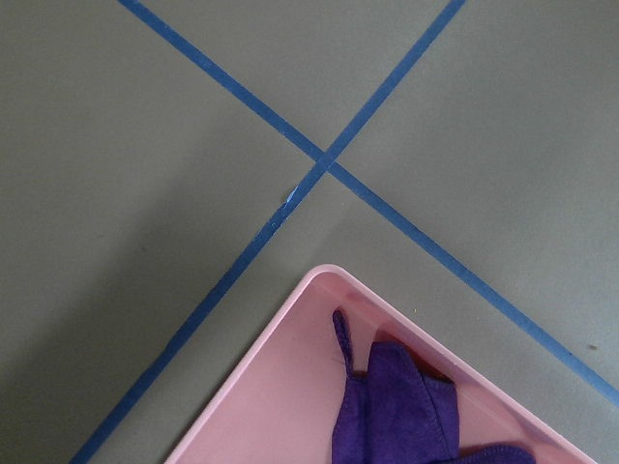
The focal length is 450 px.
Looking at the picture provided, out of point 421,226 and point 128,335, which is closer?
point 128,335

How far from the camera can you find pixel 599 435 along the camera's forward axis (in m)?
0.35

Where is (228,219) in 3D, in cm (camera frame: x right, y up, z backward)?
(-6.2, 0.8, -33.9)

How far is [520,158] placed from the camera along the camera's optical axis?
0.36 meters

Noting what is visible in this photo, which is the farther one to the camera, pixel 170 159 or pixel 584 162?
pixel 584 162

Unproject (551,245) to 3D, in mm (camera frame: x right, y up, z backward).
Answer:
(194, -12, -361)

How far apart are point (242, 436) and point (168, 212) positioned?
17.4 centimetres

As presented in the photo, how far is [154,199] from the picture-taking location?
1.099 ft

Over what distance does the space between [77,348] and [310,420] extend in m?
0.18

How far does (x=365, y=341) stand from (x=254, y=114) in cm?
19.4

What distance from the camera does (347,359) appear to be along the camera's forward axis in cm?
33.7

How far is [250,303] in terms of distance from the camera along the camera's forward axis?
0.34m

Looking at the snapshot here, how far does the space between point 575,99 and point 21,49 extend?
44.1cm

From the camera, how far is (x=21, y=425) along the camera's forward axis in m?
0.32

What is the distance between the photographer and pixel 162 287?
33.1 centimetres

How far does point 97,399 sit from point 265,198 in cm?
19.0

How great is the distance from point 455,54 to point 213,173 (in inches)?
8.59

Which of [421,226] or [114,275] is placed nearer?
[114,275]

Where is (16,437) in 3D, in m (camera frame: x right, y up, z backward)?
(-0.207, -0.146, -0.314)

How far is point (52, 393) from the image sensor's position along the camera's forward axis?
31.8cm

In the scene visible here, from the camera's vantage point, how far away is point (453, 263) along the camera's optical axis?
35.3cm
